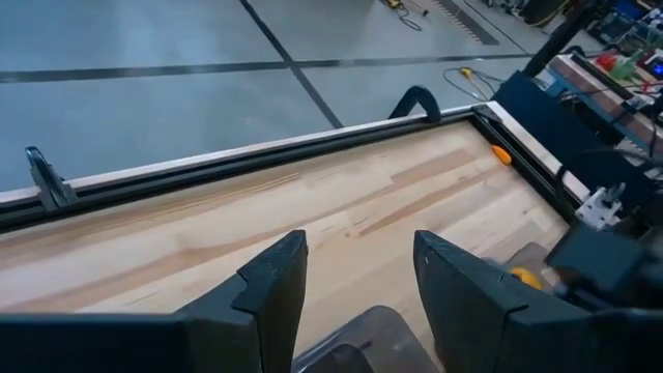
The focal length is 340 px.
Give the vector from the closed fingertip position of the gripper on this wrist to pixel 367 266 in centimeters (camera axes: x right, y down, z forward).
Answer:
(3.2, 7.8, 31.1)

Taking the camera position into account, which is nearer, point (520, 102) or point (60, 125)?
point (60, 125)

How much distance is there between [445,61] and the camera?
10.840ft

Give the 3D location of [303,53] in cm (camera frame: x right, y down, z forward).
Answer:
(-22.3, -99.2, 244.0)

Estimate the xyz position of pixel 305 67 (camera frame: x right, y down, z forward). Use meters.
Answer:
(-0.198, -0.846, 2.333)

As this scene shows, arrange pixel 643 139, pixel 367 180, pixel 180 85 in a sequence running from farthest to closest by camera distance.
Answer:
pixel 180 85 > pixel 643 139 > pixel 367 180

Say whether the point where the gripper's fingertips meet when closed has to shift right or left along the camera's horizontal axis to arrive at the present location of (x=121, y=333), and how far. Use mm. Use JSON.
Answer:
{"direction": "left", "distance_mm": 32}

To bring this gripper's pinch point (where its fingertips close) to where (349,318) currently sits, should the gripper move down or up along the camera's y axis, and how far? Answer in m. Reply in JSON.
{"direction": "down", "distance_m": 0.124}

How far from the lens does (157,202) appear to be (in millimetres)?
371

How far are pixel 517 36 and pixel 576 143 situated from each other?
13.370 feet

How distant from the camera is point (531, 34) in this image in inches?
196.64

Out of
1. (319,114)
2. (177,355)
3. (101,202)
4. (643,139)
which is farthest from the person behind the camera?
(319,114)

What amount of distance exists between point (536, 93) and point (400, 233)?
1426mm

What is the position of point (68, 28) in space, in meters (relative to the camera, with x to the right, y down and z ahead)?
(-1.388, -0.844, 1.741)

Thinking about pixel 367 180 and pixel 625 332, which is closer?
pixel 625 332

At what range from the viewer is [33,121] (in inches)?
53.29

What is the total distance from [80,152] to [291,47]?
158.0cm

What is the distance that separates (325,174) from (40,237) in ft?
1.066

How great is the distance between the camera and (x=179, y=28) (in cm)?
208.2

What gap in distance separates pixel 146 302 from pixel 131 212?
100 mm

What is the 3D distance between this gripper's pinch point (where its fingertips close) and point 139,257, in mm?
303

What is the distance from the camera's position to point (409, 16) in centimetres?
369.9

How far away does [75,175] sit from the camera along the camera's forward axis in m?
1.279

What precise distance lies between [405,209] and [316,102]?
1.739 m

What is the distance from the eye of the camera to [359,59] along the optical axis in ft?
8.850

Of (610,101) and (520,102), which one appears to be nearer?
(610,101)

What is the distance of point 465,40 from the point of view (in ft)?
12.754
